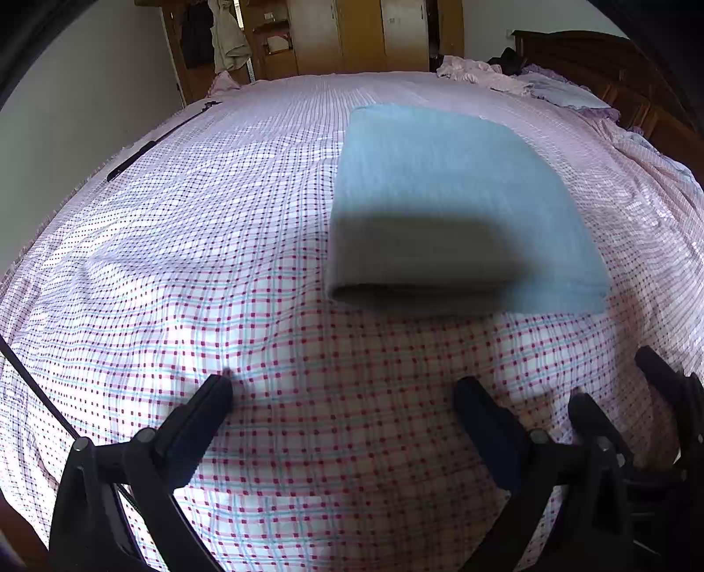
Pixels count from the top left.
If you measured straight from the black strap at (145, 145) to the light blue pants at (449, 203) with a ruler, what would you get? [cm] about 64.5 cm
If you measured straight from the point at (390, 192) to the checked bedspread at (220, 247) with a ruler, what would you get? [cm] about 11.4 cm
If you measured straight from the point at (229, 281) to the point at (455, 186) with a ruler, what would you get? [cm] about 11.6 cm
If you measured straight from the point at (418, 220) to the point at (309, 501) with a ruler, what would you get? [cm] about 10.1 cm
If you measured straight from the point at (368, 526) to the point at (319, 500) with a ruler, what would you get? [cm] about 1.9 cm
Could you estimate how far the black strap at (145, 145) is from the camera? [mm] about 403 mm
